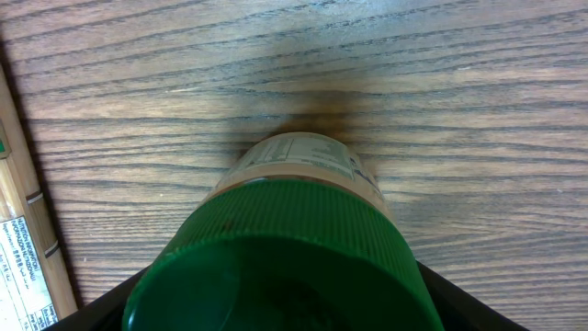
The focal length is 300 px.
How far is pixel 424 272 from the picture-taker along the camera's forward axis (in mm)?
80

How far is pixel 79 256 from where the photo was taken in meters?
0.16

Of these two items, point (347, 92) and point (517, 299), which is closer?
point (347, 92)

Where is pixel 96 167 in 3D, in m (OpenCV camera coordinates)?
(-0.093, 0.002, 0.141)

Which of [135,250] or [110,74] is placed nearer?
[110,74]

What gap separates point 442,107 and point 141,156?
0.435ft

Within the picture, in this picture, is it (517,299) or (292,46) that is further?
(517,299)

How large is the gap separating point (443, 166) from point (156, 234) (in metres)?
0.14

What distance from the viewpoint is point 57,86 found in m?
0.13

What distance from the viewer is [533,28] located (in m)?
0.11

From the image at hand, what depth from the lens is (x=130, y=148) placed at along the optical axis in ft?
0.45

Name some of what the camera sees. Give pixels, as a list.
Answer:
- green ribbed cap (294, 248)

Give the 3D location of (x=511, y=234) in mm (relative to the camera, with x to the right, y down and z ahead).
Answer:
(99, 32, 133)

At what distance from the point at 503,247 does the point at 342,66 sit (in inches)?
4.33

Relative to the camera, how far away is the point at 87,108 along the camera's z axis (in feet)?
0.43

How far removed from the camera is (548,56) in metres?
0.11

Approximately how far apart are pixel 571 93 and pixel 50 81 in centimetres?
21.5

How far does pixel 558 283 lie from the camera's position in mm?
138
